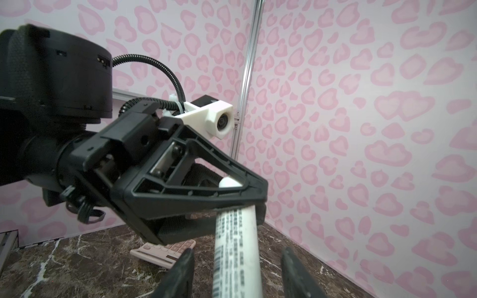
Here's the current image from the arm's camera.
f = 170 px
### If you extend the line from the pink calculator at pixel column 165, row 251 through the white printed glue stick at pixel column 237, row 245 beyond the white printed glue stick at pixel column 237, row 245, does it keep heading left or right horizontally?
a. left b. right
b.

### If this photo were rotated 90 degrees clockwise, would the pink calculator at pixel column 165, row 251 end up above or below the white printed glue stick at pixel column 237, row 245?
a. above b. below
a.

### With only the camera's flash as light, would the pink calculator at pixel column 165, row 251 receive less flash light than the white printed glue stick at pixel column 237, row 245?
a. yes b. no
a.

